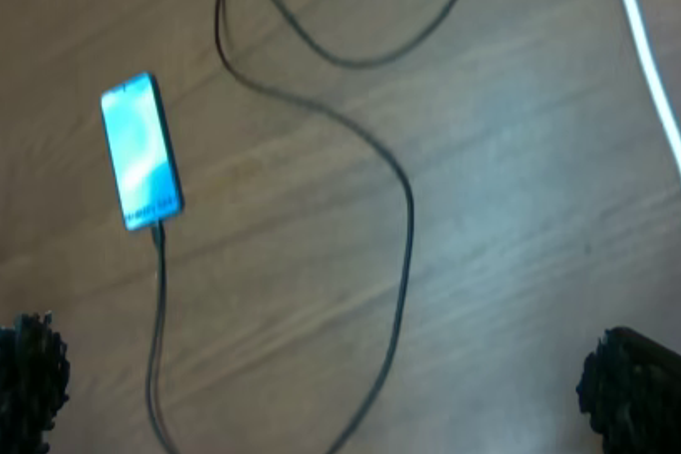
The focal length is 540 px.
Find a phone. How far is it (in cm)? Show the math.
Position in the image: (132, 109)
Opposite edges: (125, 84), (156, 221)
Span in the image = sqrt((156 - 125)**2 + (221 - 84)**2) = 140 px
Actual span ~ 15.7 cm
Distance from the camera = focal length * actual span / span in the image = 540 * 15.7 / 140 = 60.6 cm
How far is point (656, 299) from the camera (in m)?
0.40
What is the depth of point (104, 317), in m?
0.58
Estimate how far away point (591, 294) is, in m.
0.41
